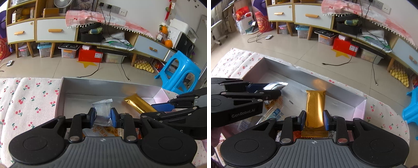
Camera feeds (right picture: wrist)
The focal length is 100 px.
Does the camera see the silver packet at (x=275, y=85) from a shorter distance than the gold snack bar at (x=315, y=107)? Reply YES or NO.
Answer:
NO
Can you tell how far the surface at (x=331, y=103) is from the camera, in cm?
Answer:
about 20.3 centimeters
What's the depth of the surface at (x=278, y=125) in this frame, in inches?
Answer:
about 3.2 inches
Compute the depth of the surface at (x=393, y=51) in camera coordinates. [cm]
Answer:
about 55.4 centimeters
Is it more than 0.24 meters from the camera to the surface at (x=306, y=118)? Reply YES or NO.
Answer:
NO
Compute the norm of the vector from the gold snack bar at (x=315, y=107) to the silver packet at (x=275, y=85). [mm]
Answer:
about 90 millimeters
